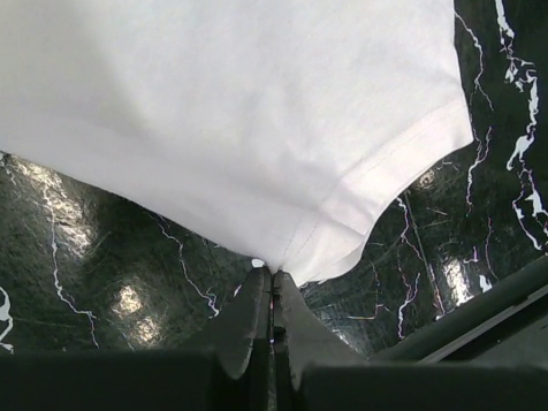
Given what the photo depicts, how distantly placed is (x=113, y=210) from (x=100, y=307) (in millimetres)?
48

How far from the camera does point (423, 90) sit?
21.9 centimetres

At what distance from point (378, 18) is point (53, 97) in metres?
0.14

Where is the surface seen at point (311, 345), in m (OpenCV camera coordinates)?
(0.007, 0.026, 0.083)

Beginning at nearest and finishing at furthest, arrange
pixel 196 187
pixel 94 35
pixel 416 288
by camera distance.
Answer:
pixel 94 35 < pixel 196 187 < pixel 416 288

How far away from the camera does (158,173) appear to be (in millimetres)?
194

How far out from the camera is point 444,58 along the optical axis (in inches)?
8.54

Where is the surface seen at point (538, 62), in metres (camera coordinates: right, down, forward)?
(0.141, -0.076, 0.239)

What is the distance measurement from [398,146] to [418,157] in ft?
0.04

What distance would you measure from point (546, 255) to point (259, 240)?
0.19 meters

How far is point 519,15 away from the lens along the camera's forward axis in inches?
8.99

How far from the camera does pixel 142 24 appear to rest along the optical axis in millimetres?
178

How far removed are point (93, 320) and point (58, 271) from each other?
0.03 m

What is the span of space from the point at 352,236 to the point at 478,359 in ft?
0.47

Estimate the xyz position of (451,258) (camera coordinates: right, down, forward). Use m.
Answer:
(0.104, 0.031, 0.259)

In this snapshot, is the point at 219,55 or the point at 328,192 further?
the point at 328,192

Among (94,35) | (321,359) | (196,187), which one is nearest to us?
(321,359)

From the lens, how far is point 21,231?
19.0 cm

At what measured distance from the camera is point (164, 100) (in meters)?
0.19

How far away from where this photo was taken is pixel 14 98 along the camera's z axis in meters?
0.17

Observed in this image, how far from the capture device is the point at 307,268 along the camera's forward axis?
21.4cm

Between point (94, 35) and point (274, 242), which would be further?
point (274, 242)

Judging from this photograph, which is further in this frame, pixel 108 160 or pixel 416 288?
pixel 416 288
